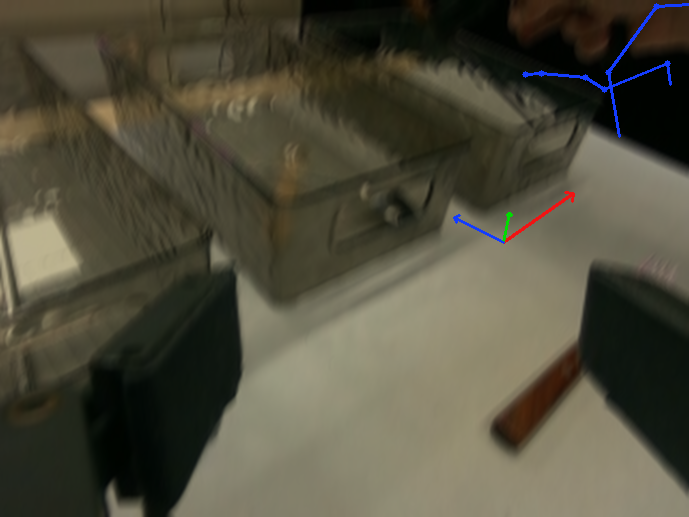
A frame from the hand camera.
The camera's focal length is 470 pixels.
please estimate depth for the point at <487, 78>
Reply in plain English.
Roughly 485 mm.
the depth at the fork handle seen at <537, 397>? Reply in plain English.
241 mm from the camera.
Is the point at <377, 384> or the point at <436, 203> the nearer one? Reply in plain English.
The point at <377, 384> is closer.
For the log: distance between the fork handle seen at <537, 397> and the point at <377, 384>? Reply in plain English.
Straight line: 85 mm.
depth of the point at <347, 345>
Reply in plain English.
The point at <347, 345> sits about 265 mm away.
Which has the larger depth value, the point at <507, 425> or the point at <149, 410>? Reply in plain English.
The point at <507, 425> is farther.
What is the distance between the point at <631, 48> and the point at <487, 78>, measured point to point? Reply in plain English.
Estimated: 181 mm.
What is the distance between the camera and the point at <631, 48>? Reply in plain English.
It's about 317 mm away.
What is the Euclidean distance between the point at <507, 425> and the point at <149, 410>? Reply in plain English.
Best guess: 201 mm.
